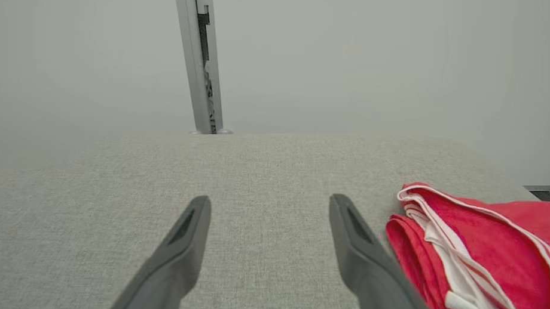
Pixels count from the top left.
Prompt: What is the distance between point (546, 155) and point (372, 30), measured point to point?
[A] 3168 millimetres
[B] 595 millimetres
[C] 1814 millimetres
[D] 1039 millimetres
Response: B

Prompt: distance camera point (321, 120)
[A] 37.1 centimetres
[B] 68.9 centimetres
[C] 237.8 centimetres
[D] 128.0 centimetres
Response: B

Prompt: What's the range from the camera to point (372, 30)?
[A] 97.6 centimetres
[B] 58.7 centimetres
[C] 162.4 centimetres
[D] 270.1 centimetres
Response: B

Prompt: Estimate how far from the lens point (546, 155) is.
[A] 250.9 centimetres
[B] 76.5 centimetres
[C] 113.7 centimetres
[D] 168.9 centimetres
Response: B

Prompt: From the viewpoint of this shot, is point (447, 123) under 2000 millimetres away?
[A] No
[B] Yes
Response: B

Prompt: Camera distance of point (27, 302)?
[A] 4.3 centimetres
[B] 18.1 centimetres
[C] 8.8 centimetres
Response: B

